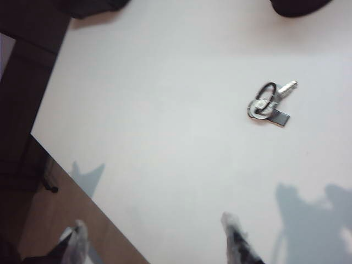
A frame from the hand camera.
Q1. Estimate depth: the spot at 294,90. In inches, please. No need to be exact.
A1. around 10 in

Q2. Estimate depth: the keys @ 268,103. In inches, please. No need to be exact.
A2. around 11 in

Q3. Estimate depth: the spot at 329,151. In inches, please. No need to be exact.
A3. around 9 in

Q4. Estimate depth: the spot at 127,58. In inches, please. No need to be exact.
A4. around 21 in

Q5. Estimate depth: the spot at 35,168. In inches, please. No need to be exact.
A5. around 100 in

